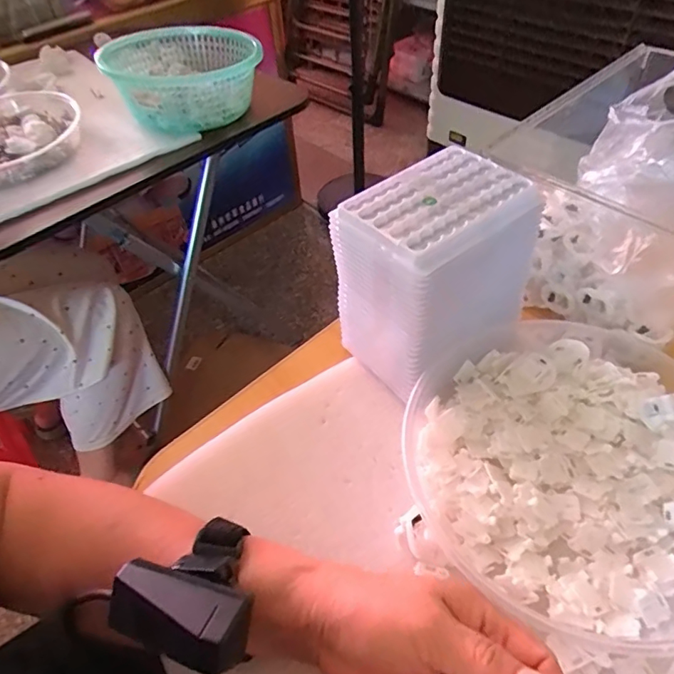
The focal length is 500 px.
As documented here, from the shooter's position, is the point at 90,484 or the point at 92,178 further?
the point at 92,178

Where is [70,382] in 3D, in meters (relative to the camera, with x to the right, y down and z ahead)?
(-0.465, 0.080, 0.873)

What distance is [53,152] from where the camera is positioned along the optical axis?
2.310ft

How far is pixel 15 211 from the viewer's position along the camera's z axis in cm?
66.4

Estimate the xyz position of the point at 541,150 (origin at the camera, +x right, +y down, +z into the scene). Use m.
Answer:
(0.339, -0.309, 0.828)

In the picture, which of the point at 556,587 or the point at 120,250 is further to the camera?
the point at 120,250

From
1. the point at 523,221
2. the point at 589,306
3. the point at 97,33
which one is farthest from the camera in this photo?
the point at 97,33

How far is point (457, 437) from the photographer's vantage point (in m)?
0.369

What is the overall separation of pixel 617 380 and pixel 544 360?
0.056 metres

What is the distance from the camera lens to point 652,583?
0.303 meters

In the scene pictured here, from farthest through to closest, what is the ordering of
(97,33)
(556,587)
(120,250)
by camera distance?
1. (120,250)
2. (97,33)
3. (556,587)

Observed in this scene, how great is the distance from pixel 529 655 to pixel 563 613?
62 mm

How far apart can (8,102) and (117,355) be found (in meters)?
0.446

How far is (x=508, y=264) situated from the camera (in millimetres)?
368

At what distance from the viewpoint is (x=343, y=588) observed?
266 mm

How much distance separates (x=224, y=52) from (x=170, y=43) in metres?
0.086

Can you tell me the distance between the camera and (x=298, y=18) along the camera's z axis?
2.061 metres

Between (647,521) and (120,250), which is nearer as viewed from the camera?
(647,521)

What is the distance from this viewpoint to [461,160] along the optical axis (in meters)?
0.383

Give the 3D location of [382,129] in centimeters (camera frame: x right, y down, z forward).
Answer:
(18.6, -84.0, 202.3)

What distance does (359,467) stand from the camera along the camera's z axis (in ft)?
1.224

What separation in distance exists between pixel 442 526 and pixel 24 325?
0.744m

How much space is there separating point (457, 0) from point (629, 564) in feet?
4.188
